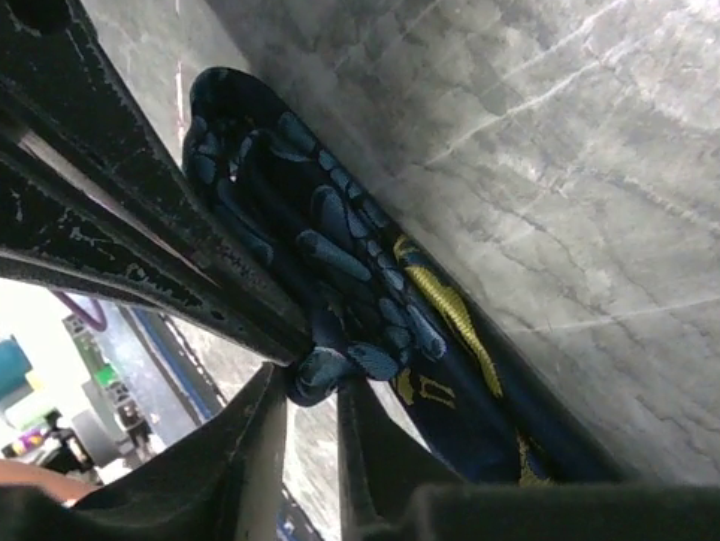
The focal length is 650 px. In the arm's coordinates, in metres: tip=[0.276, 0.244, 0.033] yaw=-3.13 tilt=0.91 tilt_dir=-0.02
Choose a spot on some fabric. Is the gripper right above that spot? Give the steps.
Fabric: pixel (378, 298)
Spot straight below the gripper: (383, 330)
Gap right in the image ≈ 0.008 m
Gap up in the image ≈ 0.026 m
Image right, in the arm's axes = (cos(yaw), sin(yaw)) = (cos(-3.13), sin(-3.13)) = (-1.000, -0.012)
Image up, in the arm's axes = (-sin(yaw), cos(yaw)) = (0.012, -1.000)
Move = gap right × image right + gap up × image up = 0.008 × (-1.000, -0.012) + 0.026 × (0.012, -1.000) = (-0.008, -0.026) m
New position = tip + move = (0.276, 0.244) + (-0.008, -0.026) = (0.268, 0.218) m
Length of the move = √((-0.008)² + (-0.026)²) = 0.027 m
Lined up (within 0.02 m)? 0.027 ≥ 0.02, so no
